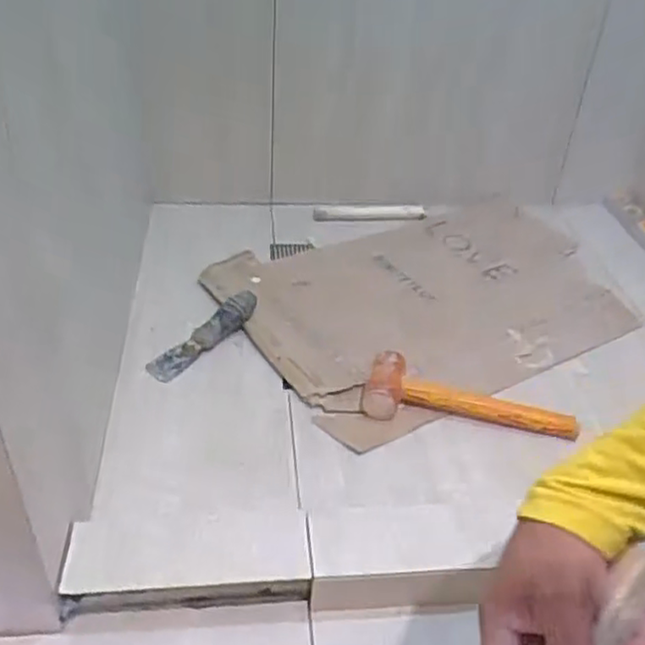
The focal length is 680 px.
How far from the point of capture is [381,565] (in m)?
0.658

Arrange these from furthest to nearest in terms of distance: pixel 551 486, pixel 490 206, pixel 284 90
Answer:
pixel 490 206
pixel 284 90
pixel 551 486

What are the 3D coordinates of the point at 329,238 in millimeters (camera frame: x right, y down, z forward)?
(13, -158, 1281)

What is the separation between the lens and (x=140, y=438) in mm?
868

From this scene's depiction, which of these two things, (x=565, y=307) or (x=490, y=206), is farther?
(x=490, y=206)

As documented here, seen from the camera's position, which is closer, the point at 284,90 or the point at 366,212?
the point at 284,90

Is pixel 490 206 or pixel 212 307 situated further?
pixel 490 206

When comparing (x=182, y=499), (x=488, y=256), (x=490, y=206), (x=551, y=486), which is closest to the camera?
(x=551, y=486)

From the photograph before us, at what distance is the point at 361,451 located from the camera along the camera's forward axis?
0.873m

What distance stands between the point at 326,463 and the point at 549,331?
481 millimetres

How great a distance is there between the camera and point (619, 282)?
1.231m

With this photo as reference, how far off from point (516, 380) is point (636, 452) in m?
0.603

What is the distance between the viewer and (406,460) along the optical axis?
2.845ft

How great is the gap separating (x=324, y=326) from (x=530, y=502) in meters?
0.663

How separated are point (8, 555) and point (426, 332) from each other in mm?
681

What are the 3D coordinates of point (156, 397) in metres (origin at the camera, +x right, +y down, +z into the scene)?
(-0.228, 0.103, 0.937)

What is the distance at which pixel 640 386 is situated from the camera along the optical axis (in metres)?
1.014

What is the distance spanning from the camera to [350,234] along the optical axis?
129.7 cm

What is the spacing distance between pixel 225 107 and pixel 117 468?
63.2cm

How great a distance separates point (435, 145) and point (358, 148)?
134 mm

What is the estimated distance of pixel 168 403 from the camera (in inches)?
36.26

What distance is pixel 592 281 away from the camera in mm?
1235

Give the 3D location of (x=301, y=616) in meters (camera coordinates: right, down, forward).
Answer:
(-0.020, 0.291, 0.675)
